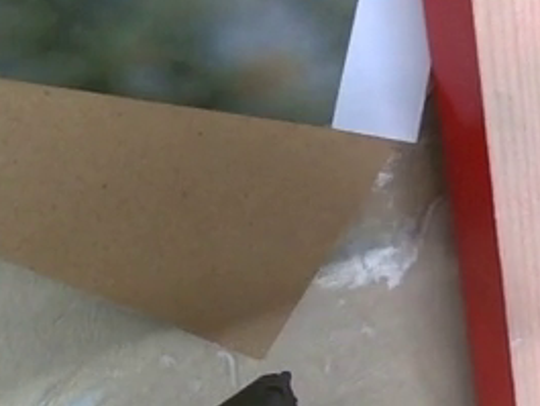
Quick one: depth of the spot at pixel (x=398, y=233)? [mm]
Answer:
178 mm
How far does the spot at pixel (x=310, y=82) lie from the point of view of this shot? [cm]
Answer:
16.0 cm
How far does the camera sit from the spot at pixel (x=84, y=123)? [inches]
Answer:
6.0 in
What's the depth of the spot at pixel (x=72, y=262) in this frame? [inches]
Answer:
6.3 in
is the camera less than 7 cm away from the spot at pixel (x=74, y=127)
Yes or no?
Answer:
no
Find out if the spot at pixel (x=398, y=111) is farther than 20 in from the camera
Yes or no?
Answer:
no
